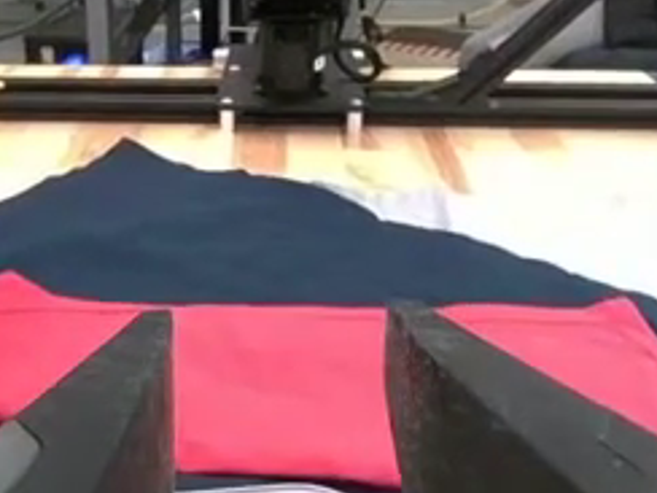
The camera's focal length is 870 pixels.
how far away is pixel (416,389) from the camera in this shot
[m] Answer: 0.097 m
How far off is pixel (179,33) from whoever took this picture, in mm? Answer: 2762 mm
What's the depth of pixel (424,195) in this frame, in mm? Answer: 641 mm
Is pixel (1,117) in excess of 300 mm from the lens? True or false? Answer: true
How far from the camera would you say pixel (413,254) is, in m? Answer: 0.543 m
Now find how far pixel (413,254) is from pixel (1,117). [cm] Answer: 43.0 cm
